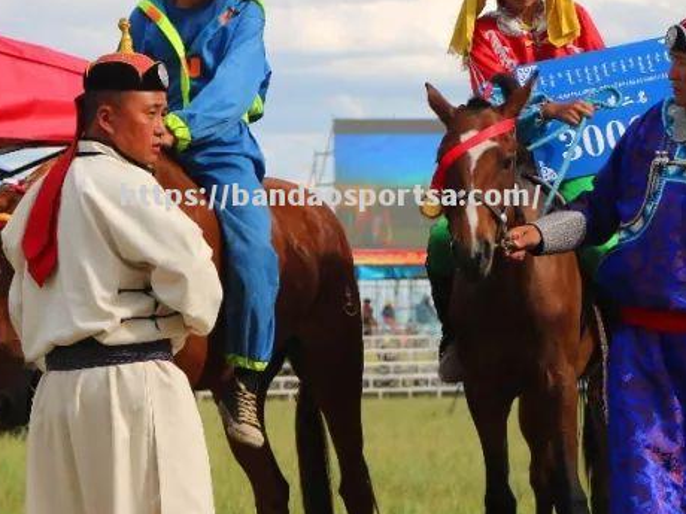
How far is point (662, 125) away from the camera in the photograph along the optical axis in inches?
278

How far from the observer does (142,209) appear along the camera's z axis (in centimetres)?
608

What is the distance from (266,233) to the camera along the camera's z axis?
7.81 meters

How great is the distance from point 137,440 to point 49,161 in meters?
1.36

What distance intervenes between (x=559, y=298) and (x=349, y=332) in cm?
126

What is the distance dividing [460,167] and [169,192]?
105 centimetres

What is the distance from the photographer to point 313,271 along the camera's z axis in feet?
28.8

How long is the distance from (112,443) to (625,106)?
2.95 meters

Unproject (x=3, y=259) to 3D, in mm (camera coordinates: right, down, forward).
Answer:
(-1187, 10, 7291)

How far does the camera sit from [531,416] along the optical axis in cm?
818

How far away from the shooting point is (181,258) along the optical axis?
19.9ft

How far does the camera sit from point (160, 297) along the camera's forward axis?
19.9ft

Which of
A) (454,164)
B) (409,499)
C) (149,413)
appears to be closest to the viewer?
(149,413)

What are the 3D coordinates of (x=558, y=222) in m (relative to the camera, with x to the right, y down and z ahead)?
(0.74, -0.12, 7.17)

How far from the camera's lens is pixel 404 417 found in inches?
1146

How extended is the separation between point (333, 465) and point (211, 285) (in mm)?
10419

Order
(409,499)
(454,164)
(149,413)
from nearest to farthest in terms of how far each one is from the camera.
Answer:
1. (149,413)
2. (454,164)
3. (409,499)

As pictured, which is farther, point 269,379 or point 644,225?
point 269,379

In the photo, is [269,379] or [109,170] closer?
[109,170]

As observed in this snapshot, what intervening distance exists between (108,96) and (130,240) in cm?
49

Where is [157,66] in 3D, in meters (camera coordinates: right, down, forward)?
(-0.57, -0.58, 6.36)

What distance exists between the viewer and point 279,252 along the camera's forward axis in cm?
841

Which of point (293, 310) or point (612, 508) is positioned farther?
point (293, 310)
